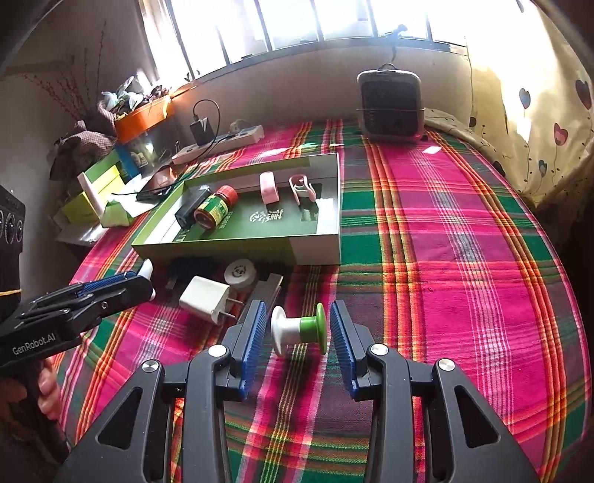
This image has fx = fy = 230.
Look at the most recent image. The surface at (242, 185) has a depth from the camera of 0.31 m.
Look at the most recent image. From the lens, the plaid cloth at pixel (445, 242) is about 0.18 m away.
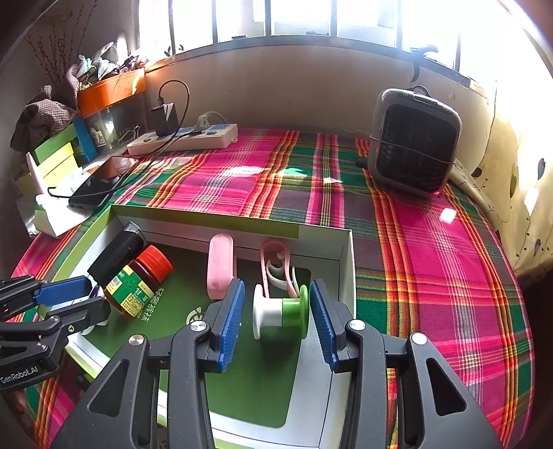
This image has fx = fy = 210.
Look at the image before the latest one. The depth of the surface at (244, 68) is 0.48 m.
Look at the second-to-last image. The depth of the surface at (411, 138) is 0.32 m.
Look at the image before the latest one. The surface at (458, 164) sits 0.27 m from the camera.
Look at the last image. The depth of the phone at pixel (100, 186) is 0.25 m.
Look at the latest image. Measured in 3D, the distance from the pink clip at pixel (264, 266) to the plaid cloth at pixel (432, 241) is 0.18 m.
